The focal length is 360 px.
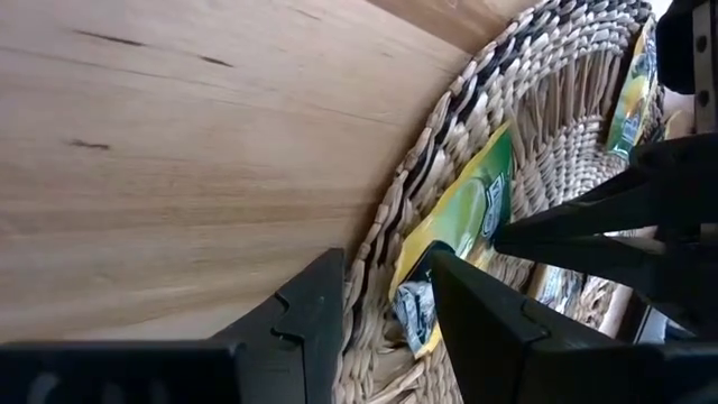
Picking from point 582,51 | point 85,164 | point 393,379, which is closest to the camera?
point 85,164

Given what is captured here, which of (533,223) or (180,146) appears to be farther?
(533,223)

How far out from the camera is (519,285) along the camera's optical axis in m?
0.185

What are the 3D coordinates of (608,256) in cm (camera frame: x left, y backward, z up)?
(-9.2, -13.5, -1.9)

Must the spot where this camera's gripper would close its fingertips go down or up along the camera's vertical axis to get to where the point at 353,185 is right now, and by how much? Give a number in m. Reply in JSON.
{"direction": "up", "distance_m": 0.024}

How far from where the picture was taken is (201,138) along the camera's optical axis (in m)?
0.072

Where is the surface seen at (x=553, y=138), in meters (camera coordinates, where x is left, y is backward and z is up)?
(-0.087, -0.163, 0.030)

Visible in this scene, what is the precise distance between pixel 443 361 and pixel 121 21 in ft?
0.512

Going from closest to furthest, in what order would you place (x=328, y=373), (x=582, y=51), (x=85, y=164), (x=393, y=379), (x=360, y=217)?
(x=85, y=164)
(x=328, y=373)
(x=360, y=217)
(x=393, y=379)
(x=582, y=51)

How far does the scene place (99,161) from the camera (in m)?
0.061

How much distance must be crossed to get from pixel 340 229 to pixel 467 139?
2.04 inches

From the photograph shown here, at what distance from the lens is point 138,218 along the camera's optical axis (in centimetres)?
6.8

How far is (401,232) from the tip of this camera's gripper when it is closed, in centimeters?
1.1

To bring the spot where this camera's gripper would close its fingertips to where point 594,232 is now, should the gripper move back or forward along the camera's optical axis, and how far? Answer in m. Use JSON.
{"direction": "forward", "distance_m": 0.027}

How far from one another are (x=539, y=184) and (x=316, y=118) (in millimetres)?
123

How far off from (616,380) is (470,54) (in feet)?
0.345

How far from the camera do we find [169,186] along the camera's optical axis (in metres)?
0.070

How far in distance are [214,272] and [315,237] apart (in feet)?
0.090

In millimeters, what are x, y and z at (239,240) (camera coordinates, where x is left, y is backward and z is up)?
(28, -84, -8)

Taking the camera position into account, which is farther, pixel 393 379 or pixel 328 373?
pixel 393 379

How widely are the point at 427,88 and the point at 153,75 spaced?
2.96 inches

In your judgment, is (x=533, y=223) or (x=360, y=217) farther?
(x=533, y=223)

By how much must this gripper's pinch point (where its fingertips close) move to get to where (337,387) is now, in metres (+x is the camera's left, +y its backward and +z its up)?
(0.018, -0.004, -0.038)

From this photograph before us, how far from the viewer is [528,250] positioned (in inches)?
5.71

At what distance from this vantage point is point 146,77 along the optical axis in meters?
0.063

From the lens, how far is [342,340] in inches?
4.22

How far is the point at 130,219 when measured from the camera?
0.067 m
